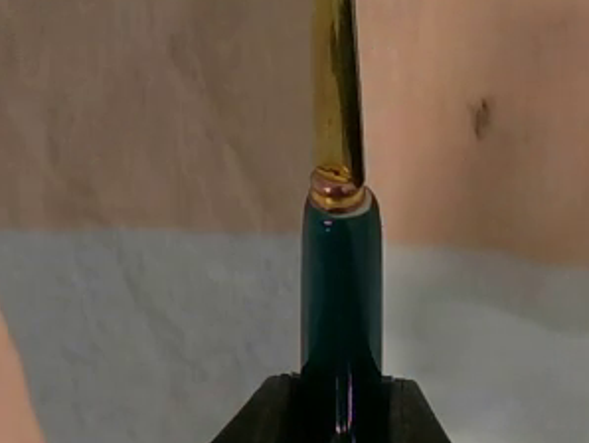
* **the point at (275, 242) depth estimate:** 18.0 cm
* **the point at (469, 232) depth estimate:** 16.3 cm
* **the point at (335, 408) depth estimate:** 12.8 cm
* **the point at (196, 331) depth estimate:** 19.7 cm
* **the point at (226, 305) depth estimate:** 19.1 cm
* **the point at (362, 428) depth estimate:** 13.0 cm
